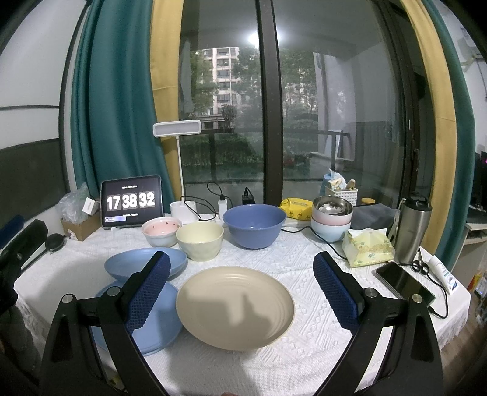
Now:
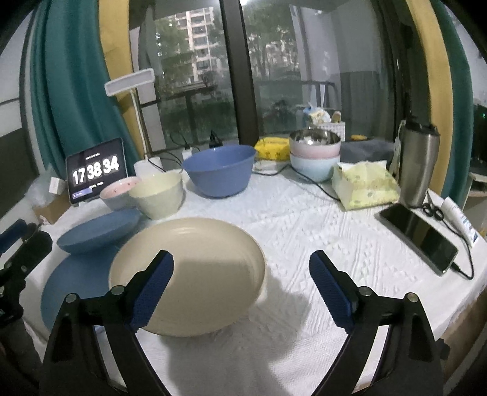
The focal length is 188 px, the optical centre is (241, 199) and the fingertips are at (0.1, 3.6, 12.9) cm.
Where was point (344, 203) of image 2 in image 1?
[350, 261]
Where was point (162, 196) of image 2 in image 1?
[208, 245]
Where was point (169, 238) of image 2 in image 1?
[218, 281]
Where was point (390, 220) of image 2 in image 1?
[384, 276]
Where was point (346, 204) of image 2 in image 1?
[351, 263]
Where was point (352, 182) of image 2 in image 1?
[357, 247]
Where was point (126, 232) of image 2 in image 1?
[178, 272]
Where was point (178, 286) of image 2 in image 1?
[228, 317]
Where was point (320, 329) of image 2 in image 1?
[329, 347]
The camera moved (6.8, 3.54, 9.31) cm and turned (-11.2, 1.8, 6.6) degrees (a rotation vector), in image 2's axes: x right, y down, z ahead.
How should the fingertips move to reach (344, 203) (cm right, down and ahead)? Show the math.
Match in image 1: (350, 261)
Lens distortion: too large to triangulate
Estimated depth ≈ 29.2 cm
Right of the camera ≈ 18.0 cm
Down from the camera ≈ 0.7 cm
Offset = (right, down, depth) − fingertips = (18.0, 0.7, 29.2) − (0.1, 3.6, 12.9) = (17.9, -2.9, 16.3) cm
Is that point where the fingertips would close? no
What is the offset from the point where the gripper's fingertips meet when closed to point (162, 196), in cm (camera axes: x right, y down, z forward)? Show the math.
Match in image 1: (208, 245)
Lens distortion: too large to triangulate
Estimated depth ≈ 32.2 cm
Right of the camera ≈ -14.3 cm
Down from the camera ≈ -0.5 cm
Offset = (right, down, depth) − fingertips = (-14.3, -0.5, 32.2) − (0.1, 3.6, 12.9) = (-14.4, -4.1, 19.3) cm
Is that point where the fingertips would close? no
